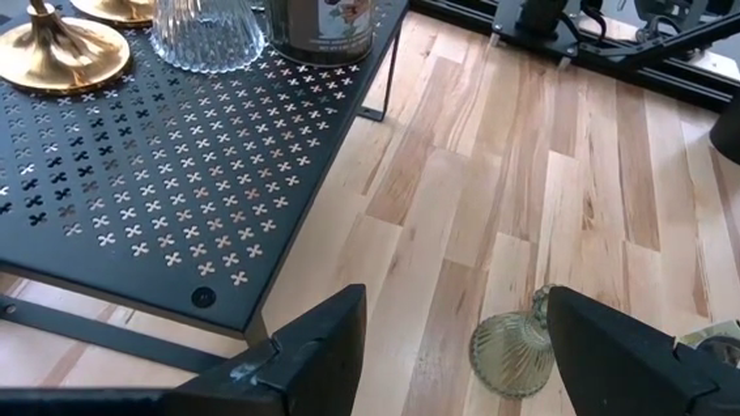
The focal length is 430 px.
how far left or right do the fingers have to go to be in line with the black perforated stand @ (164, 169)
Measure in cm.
Best guess: 14.6 centimetres to the left.

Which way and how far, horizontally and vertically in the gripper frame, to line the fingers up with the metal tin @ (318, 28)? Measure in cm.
Move the gripper 7.7 centimetres to the left and 9.1 centimetres up.

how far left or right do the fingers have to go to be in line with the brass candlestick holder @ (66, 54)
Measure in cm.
Best guess: 21.1 centimetres to the left.

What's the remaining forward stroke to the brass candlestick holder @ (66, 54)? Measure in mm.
161 millimetres ahead.

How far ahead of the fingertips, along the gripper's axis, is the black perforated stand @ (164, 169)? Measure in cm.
12.4 centimetres ahead.

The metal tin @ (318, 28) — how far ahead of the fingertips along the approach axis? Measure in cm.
20.2 centimetres in the pointing direction.

